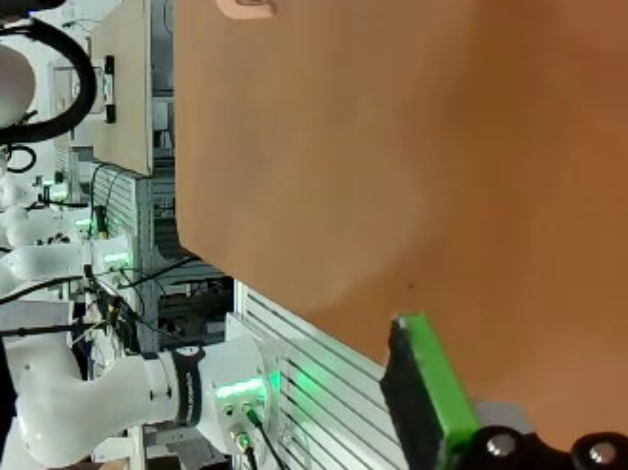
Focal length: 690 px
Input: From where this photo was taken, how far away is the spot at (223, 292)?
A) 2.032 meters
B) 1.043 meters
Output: A
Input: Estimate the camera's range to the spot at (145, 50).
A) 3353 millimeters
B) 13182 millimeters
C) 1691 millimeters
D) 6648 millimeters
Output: C
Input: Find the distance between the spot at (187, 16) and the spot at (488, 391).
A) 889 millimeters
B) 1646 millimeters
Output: A
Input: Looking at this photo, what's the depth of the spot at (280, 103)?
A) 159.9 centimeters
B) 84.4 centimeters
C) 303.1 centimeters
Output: B
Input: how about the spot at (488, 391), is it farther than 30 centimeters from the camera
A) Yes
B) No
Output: A
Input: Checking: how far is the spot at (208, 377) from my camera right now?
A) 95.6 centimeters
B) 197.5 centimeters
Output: A
